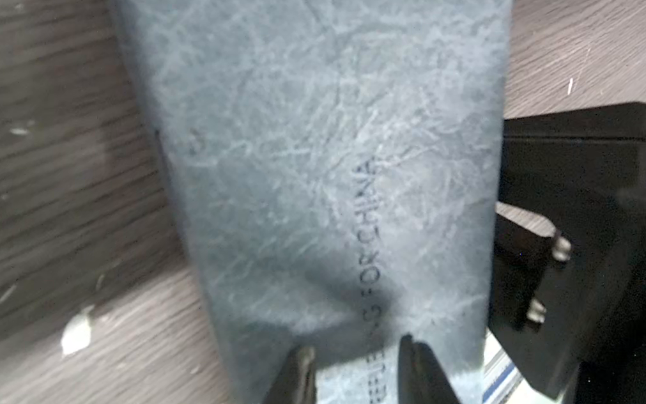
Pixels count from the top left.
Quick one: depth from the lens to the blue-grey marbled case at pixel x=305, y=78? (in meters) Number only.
0.074
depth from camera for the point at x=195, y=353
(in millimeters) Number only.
135
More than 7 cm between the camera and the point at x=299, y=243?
yes
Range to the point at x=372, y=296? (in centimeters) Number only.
9.9
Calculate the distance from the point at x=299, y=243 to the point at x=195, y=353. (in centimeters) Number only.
6.4
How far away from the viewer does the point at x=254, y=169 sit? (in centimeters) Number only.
8.0
